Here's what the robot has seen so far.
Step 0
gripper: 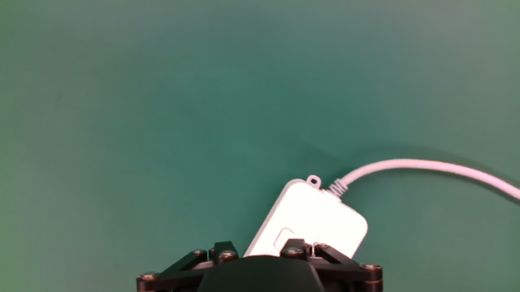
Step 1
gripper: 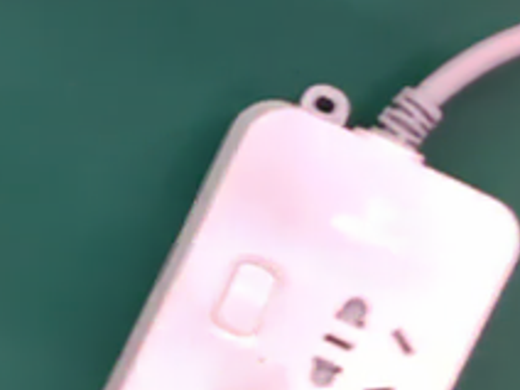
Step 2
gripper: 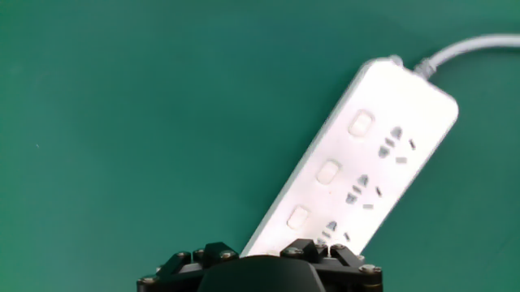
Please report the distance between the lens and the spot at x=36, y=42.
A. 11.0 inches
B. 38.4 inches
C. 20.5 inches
A
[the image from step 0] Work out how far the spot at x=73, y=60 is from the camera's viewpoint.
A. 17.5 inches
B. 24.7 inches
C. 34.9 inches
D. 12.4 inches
D
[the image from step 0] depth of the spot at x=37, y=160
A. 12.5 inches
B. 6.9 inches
A
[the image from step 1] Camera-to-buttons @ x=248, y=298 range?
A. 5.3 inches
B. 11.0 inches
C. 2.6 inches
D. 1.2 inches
B
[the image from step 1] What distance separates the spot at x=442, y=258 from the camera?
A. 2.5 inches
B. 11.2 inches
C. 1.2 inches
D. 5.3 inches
B
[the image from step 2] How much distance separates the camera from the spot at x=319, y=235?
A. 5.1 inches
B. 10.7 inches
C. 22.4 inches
B
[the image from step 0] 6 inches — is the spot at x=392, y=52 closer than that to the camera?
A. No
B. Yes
A
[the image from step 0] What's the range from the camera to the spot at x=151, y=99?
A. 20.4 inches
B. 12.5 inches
B
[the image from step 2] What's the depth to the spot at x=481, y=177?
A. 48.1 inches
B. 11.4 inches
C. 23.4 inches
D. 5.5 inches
B
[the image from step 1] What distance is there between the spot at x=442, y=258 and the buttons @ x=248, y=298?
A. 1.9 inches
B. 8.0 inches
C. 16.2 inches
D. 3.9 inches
A
